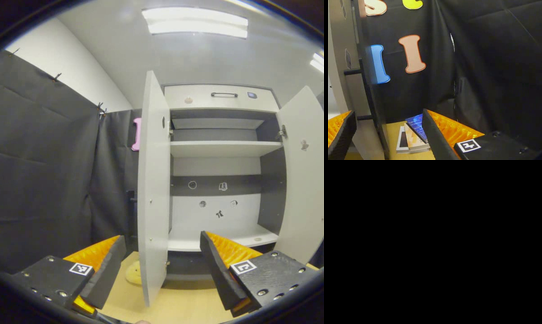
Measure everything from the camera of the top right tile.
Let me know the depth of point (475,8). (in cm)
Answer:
Approximately 66.1 centimeters.
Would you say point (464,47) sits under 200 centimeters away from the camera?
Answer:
Yes.
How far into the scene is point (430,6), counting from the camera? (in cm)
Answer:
Approximately 96.2 centimeters.
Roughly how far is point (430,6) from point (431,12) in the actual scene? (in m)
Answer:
Approximately 0.059 meters.
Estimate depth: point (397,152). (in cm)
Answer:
Approximately 60.9 centimeters.
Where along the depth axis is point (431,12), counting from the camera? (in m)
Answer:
Approximately 0.973 meters.
